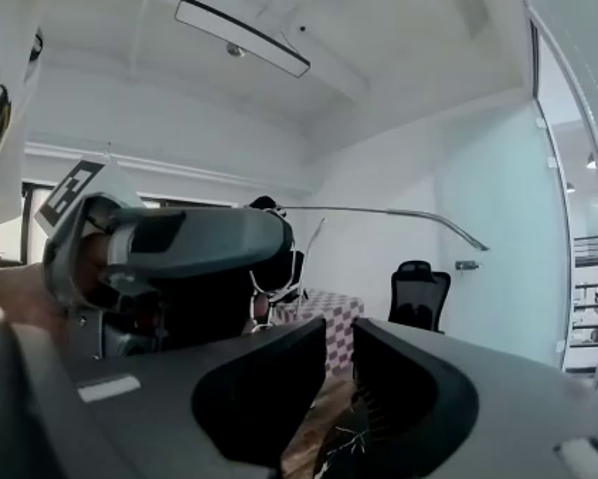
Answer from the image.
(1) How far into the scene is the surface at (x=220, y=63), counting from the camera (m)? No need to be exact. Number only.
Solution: 2.45
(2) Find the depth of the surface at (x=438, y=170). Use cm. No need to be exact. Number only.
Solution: 175
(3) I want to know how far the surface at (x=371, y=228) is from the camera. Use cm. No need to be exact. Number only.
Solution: 243
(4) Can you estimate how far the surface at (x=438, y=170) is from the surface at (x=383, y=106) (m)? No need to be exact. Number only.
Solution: 1.26
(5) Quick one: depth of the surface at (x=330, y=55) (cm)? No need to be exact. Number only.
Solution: 220
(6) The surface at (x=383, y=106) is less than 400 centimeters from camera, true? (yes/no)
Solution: Yes
